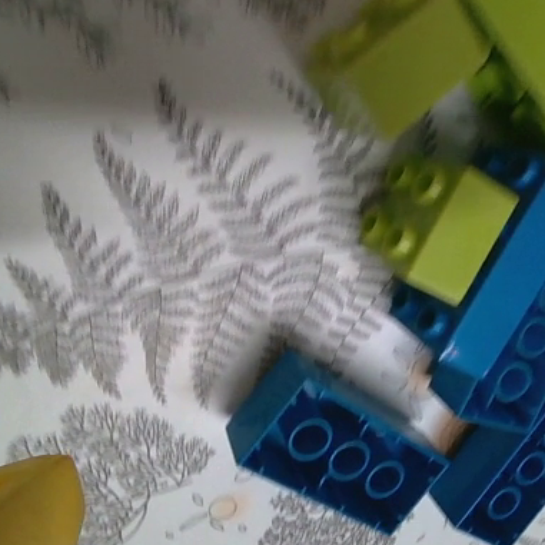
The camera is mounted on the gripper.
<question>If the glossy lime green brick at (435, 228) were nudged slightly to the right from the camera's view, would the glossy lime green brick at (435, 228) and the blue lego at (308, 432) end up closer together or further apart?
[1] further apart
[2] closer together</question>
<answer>1</answer>
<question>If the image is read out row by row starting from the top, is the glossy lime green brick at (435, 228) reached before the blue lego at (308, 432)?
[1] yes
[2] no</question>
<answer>1</answer>
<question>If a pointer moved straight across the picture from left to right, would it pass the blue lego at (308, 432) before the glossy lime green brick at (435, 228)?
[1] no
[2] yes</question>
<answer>2</answer>
